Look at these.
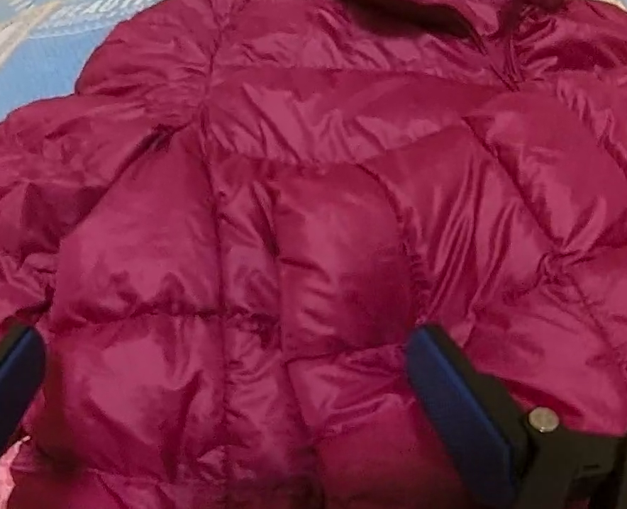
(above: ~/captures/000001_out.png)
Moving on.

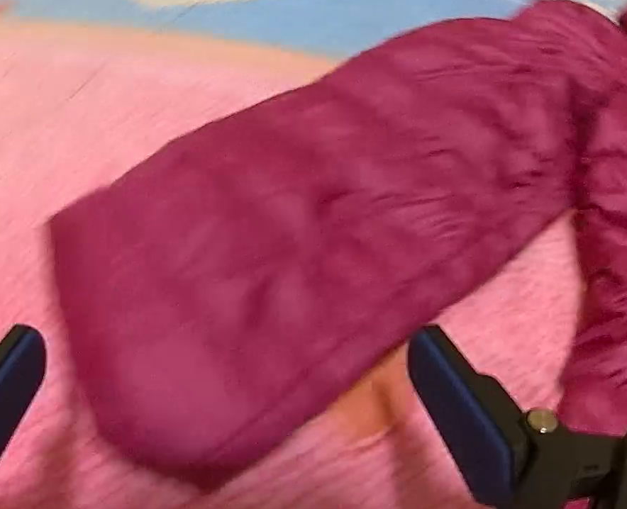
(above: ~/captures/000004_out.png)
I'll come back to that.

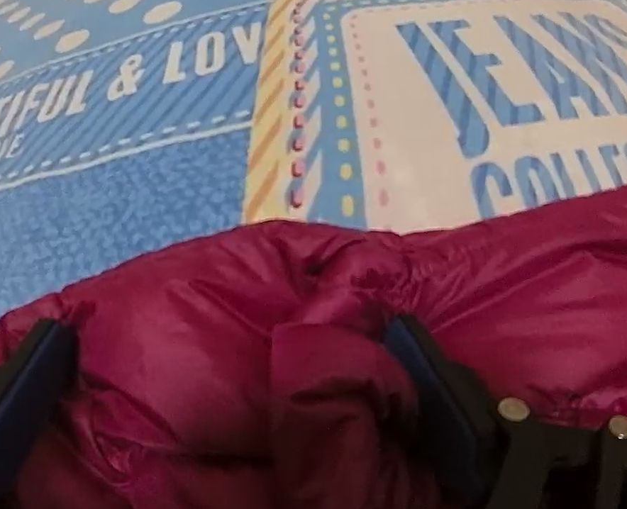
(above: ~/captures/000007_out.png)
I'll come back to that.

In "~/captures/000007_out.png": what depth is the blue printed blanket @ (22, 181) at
175 millimetres
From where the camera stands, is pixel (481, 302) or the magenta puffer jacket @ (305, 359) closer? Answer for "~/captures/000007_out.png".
the magenta puffer jacket @ (305, 359)
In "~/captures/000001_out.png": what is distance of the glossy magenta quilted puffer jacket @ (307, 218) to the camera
124 millimetres
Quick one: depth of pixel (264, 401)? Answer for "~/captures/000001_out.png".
98 millimetres
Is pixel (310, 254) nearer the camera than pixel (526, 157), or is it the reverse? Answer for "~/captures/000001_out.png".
pixel (310, 254)
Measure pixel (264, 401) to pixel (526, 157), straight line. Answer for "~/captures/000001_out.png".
118 millimetres
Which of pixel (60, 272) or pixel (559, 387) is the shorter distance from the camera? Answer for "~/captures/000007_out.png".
pixel (559, 387)
